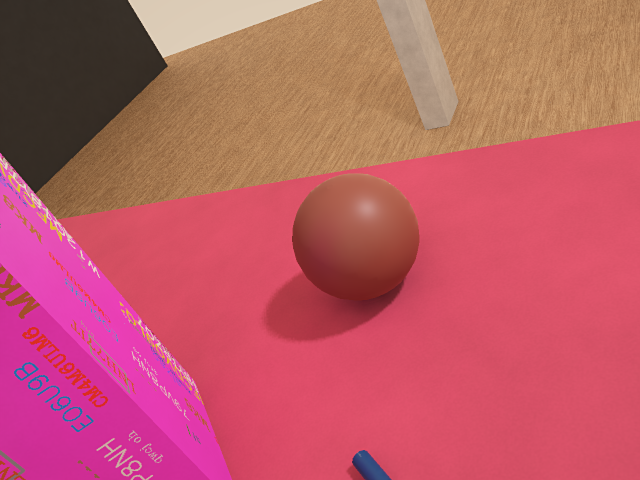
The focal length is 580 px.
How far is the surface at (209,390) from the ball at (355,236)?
Around 3.0 inches.
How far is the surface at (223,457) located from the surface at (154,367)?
Around 1.4 inches.
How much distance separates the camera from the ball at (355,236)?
Around 6.9 inches.
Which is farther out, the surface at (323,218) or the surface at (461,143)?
The surface at (461,143).
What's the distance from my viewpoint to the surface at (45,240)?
Around 5.6 inches.
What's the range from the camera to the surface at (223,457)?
Around 6.9 inches.
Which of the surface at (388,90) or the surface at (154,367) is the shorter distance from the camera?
The surface at (154,367).
